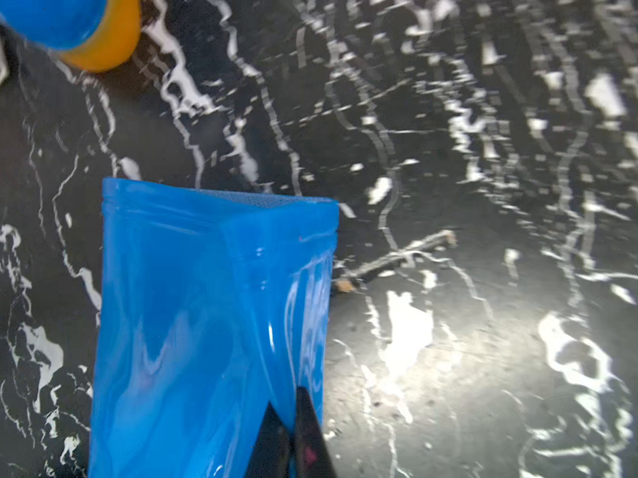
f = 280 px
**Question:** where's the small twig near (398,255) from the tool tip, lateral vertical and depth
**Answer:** 5.9cm to the right, 1.4cm up, 7.3cm forward

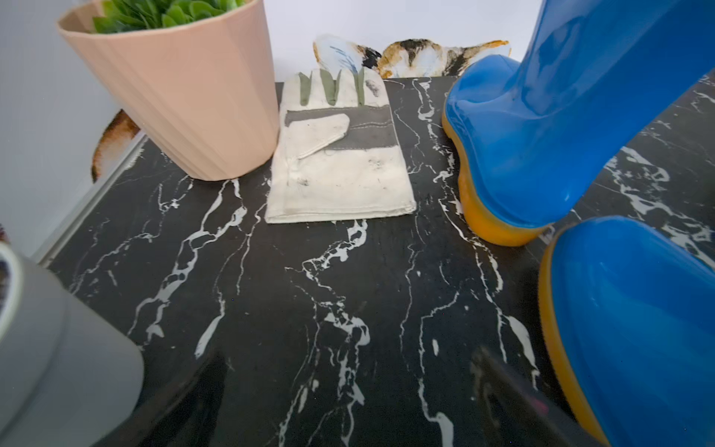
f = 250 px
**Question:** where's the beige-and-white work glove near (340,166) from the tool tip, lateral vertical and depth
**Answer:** 0.9cm to the left, 1.9cm up, 18.4cm forward

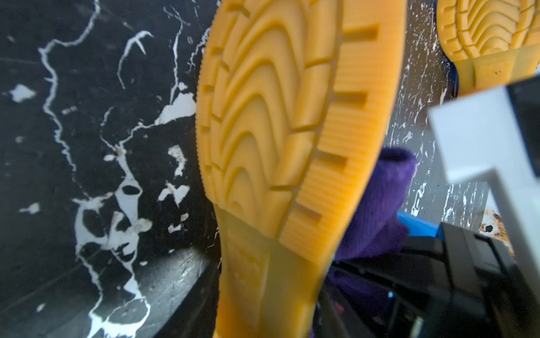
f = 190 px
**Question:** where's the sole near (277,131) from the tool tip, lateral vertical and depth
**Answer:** 0.4cm to the right, 6.9cm up, 0.0cm back

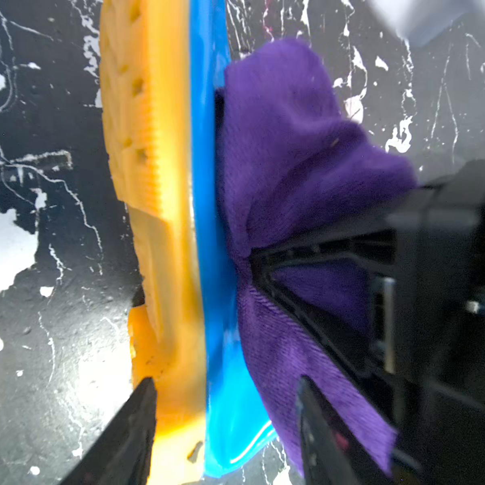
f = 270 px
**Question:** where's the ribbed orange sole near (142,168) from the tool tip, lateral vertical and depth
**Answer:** 2.6cm to the left, 6.8cm up, 2.1cm forward

